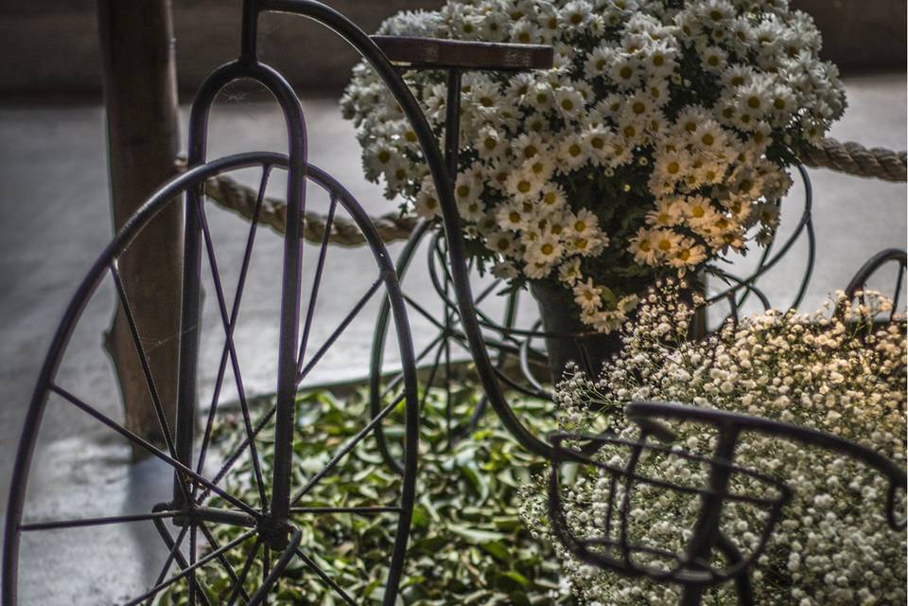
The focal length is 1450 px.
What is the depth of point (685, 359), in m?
1.025
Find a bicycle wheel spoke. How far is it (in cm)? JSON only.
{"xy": [233, 318], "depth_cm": 104.6}
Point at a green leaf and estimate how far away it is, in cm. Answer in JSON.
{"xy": [476, 534], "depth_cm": 144.7}
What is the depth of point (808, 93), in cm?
120.3
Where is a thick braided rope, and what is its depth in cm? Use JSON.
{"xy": [404, 228], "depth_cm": 149.8}
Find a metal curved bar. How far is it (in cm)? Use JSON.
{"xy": [288, 273], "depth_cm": 99.3}
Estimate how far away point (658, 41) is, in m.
1.182
